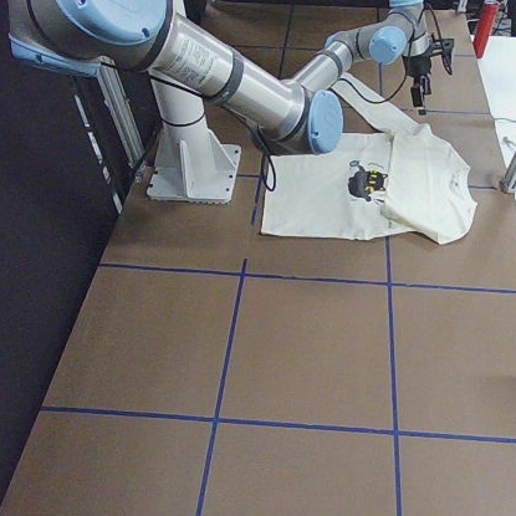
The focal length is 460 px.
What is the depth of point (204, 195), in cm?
141.4
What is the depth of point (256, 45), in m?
1.96
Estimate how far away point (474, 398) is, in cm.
105.4
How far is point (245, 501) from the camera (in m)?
0.93
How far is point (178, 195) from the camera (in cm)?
140.7
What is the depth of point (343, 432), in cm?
100.4
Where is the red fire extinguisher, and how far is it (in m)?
(486, 20), 1.967 m
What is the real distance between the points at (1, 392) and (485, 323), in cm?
112.4
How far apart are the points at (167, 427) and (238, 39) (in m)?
1.69
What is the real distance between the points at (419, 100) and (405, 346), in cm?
67.9
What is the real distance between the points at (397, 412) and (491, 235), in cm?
62.9
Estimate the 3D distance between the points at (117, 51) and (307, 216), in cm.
81.1
